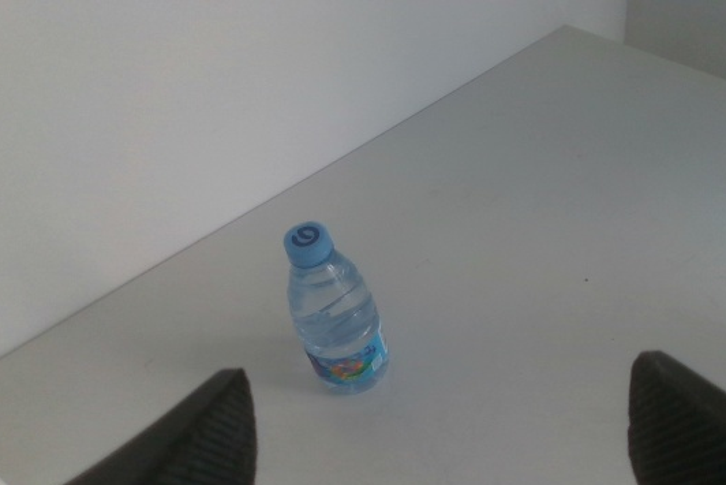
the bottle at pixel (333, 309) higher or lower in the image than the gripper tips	higher
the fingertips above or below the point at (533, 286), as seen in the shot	below
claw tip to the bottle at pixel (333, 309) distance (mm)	341
